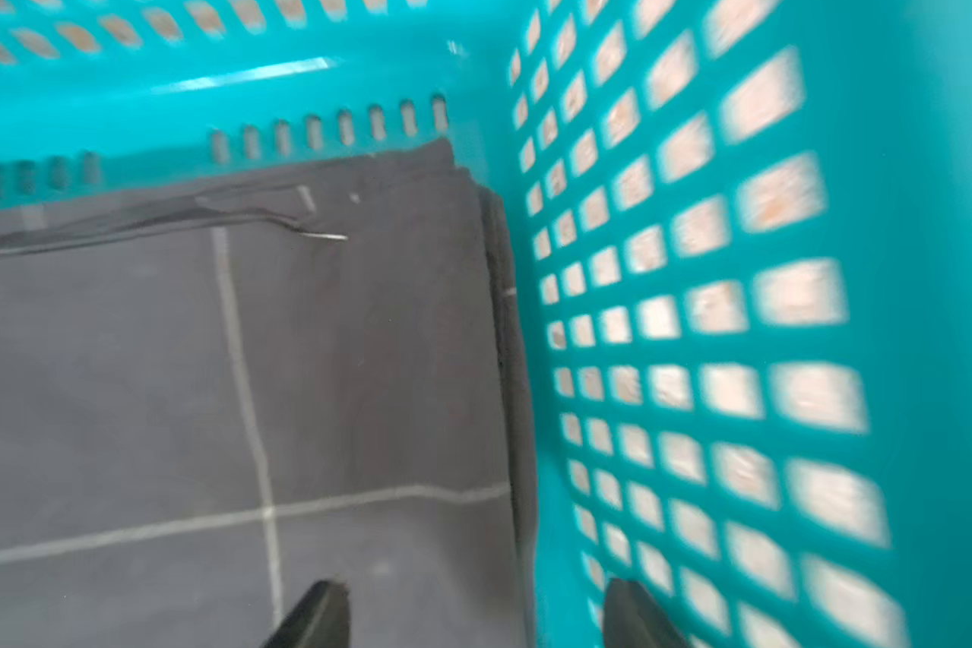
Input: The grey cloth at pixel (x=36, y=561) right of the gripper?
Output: nope
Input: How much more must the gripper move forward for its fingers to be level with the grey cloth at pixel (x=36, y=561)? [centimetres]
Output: 1.9 centimetres
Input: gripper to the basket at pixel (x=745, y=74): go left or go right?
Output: right
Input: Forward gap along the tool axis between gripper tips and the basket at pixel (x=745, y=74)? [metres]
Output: 0.012 metres
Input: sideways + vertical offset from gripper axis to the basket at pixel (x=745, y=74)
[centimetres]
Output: 3.4 centimetres to the right; 8.5 centimetres up
